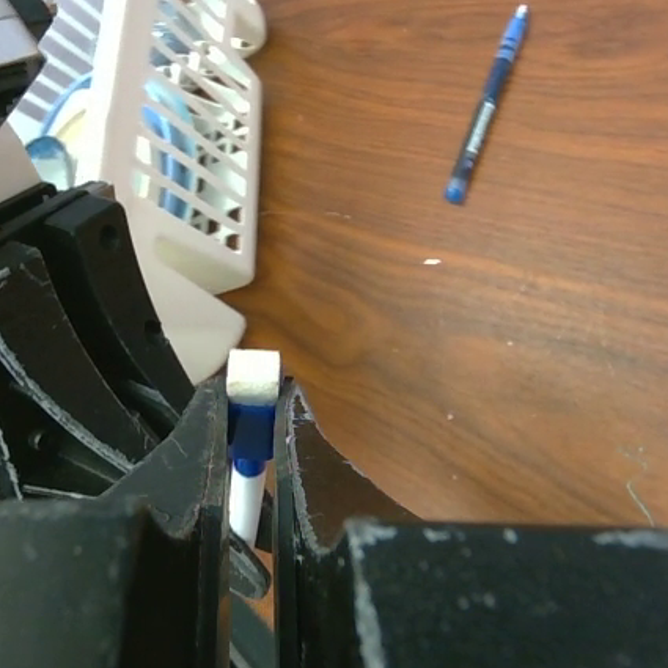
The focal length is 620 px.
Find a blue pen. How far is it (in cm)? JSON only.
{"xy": [513, 40], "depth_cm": 34.5}
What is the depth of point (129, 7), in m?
0.34
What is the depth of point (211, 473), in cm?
9.0
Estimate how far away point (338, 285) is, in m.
0.39
